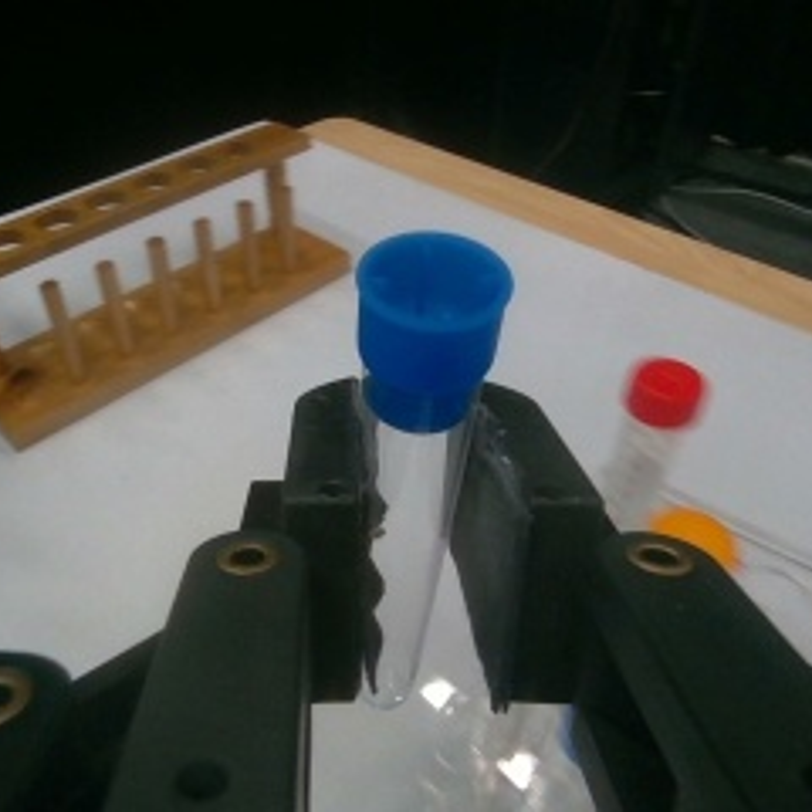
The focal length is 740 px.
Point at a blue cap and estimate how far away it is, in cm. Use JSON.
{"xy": [434, 279], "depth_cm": 6.5}
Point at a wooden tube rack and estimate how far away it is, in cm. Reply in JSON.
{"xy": [42, 380], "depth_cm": 39.3}
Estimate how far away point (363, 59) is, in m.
1.62
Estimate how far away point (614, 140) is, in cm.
155.9
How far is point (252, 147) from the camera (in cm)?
44.4
